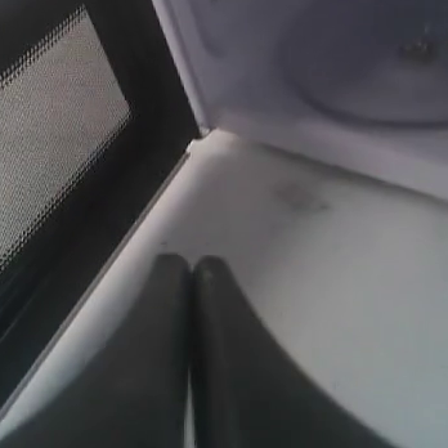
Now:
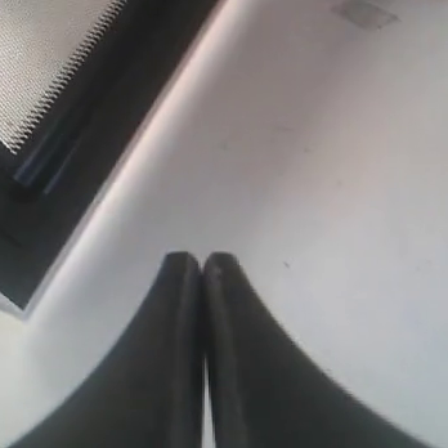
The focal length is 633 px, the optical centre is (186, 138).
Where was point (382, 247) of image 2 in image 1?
hidden
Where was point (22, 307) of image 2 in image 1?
out of view
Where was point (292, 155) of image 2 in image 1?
hidden
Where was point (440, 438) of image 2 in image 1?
out of view
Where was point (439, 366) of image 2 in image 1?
out of view
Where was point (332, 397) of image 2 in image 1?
on the gripper
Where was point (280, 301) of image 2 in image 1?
out of view
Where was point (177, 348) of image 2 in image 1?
on the gripper
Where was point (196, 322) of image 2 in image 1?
on the gripper
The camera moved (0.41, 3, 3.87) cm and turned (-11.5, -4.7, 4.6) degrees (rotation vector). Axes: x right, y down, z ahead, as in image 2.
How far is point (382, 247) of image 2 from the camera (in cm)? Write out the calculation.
Match in image 1: hidden, so can't triangulate
Depth ~ 34.2 cm
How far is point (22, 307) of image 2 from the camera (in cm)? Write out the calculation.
Match in image 1: out of view, so can't triangulate
Depth ~ 38.1 cm
